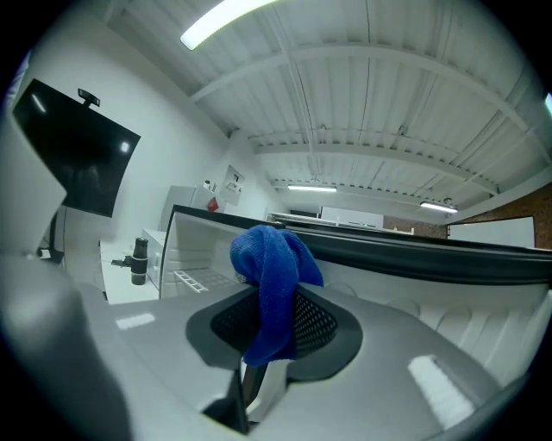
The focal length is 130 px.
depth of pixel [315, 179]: 313.9 cm
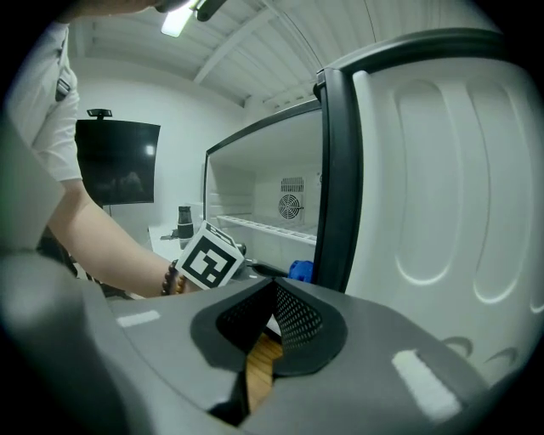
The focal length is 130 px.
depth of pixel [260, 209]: 51.9 cm
